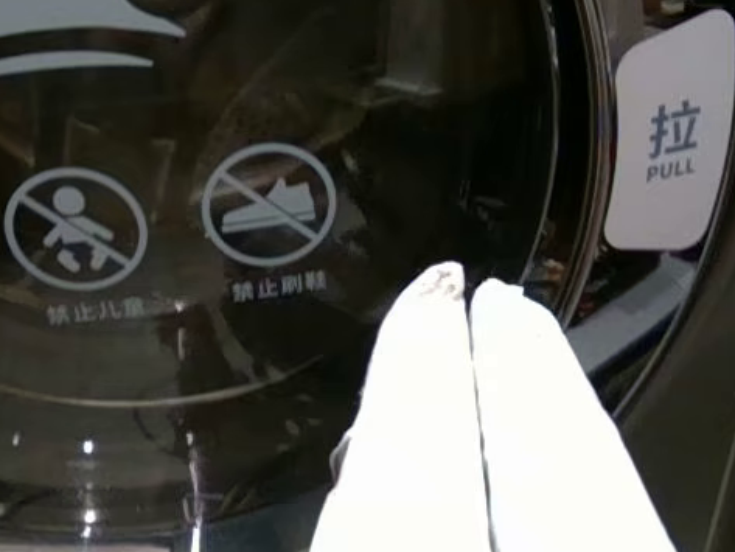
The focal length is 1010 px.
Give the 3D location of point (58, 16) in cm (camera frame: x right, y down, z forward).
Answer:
(-10.2, -8.5, 34.6)

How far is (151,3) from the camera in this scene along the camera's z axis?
13.71 inches

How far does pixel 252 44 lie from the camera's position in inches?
14.17

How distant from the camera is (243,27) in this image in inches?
14.02

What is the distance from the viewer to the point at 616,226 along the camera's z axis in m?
0.411

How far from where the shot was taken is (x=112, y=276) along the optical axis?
39.9 cm

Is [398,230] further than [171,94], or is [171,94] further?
[398,230]

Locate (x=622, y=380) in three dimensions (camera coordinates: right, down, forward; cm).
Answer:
(11.8, 4.8, 46.6)

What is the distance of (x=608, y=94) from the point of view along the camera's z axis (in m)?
0.380

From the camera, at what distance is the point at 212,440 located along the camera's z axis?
18.49 inches

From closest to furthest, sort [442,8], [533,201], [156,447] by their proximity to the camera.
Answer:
[442,8] < [533,201] < [156,447]

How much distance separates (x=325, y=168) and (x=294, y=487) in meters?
0.181

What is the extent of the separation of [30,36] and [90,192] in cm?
5.9

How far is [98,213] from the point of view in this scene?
15.12 inches

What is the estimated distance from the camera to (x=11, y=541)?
47.8 cm

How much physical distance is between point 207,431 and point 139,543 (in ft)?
0.246

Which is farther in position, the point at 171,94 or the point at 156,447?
the point at 156,447

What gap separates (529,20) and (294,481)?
0.810 ft

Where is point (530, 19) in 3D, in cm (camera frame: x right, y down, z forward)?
(5.8, -9.0, 36.8)

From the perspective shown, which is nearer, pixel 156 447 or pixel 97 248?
pixel 97 248

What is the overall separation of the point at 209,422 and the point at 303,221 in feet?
0.382

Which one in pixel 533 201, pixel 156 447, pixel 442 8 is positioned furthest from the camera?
pixel 156 447

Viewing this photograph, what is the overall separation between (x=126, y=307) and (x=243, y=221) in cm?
6.0
